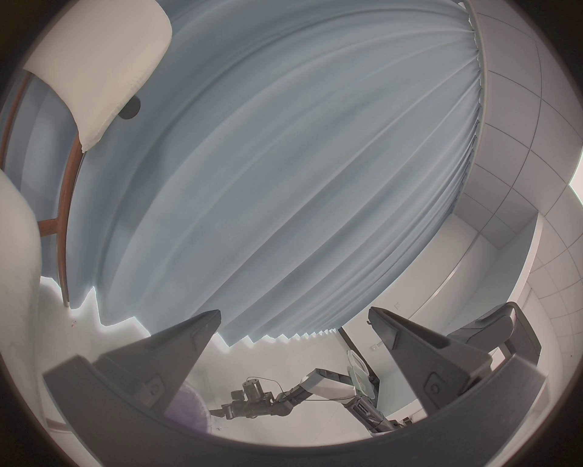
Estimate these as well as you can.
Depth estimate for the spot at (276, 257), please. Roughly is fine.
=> The camera is 46 centimetres from the spot at (276, 257).
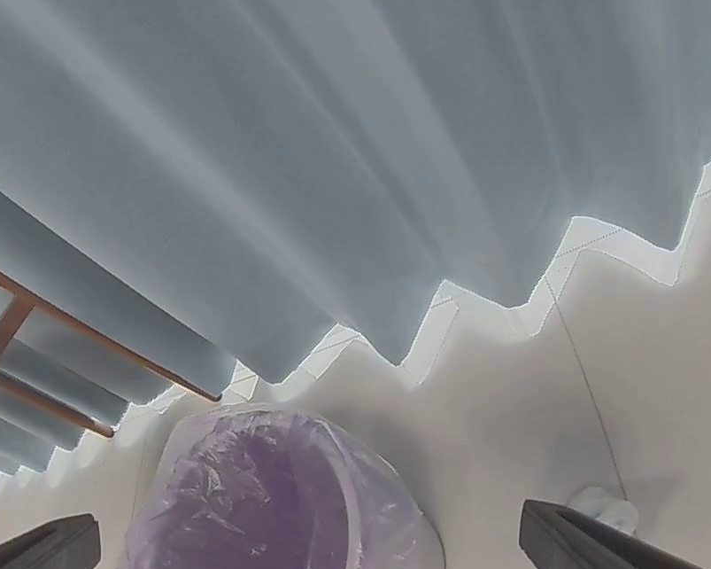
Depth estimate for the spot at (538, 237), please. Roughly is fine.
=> The camera is 53 centimetres from the spot at (538, 237).
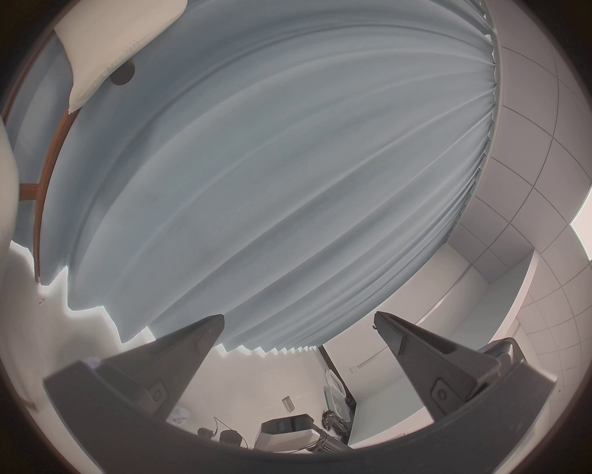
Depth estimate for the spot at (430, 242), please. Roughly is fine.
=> The camera is 130 centimetres from the spot at (430, 242).
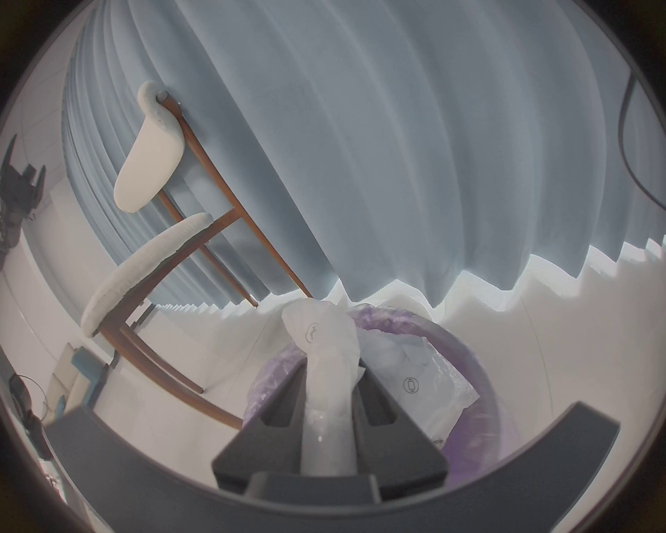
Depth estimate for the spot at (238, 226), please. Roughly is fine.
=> The camera is 52 centimetres from the spot at (238, 226).
